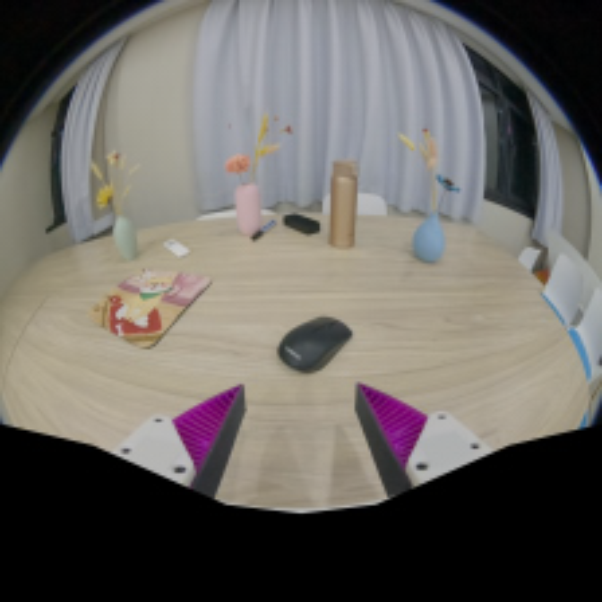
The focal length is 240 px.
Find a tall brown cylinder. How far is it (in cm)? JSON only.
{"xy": [342, 184], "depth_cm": 47.5}
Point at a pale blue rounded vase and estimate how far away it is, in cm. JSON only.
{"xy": [428, 240], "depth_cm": 48.1}
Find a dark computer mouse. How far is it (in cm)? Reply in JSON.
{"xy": [310, 345], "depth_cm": 27.8}
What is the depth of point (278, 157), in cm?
101.6
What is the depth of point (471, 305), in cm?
38.8
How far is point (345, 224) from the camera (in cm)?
53.3
